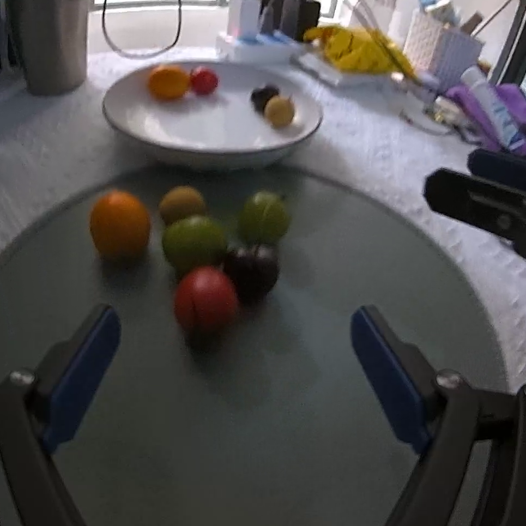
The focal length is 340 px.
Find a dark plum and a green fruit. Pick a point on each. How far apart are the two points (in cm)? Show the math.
Dark plum: at (252, 271), depth ≈ 15.3 cm
Green fruit: at (192, 244), depth ≈ 15.8 cm
Offset across the image ≈ 3.1 cm
Depth offset = 15.8 - 15.3 = 0.5 cm
Total distance = sqrt(offset across the image^2 + depth offset^2) = sqrt(3.1^2 + 0.5^2) = 3.1 cm
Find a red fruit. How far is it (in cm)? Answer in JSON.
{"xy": [205, 298], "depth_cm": 13.3}
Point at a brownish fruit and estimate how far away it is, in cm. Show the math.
Position in the image: (181, 204)
Edges: (158, 210), (203, 197)
Size in the image = sqrt((203 - 158)^2 + (210 - 197)^2) = 47 px
Physical size ≈ 2.6 cm
Depth = focal length * physical size / size in the image = 340 * 2.6 / 47 = 18.8 cm
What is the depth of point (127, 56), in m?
0.364
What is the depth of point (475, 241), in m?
0.219
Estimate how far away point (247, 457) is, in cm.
11.4
